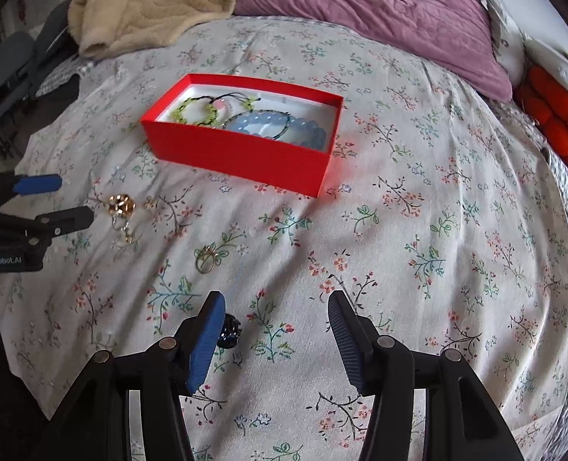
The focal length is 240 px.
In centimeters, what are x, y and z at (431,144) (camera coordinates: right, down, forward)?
(19.5, -11.4, 25.6)

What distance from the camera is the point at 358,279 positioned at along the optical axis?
0.570ft

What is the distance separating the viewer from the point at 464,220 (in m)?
0.206

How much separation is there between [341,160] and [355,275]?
0.403ft

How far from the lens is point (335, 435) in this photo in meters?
0.114

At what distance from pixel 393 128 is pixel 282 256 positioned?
22.2cm

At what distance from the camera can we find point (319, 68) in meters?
0.312

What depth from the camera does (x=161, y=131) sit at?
189 millimetres

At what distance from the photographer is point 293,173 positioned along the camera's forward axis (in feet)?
0.645

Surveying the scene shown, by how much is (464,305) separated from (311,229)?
15.9 cm

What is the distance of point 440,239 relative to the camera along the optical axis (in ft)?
0.640

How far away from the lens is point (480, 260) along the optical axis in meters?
0.184

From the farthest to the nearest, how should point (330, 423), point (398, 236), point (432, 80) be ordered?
point (432, 80), point (398, 236), point (330, 423)

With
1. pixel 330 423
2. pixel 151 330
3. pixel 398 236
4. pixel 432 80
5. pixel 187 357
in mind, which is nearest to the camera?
pixel 187 357

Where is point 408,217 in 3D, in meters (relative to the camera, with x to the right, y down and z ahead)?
(0.117, -0.012, 0.203)

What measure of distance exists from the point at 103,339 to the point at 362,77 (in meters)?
0.460

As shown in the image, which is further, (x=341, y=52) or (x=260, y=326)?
(x=341, y=52)

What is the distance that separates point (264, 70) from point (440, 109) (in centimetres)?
28.5

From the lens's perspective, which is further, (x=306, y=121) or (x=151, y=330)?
(x=306, y=121)

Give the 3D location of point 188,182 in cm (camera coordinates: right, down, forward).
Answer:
(-9.0, -4.6, 21.1)

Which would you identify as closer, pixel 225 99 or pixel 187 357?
pixel 187 357

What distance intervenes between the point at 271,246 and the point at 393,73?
1.176ft

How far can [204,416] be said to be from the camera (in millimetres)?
120
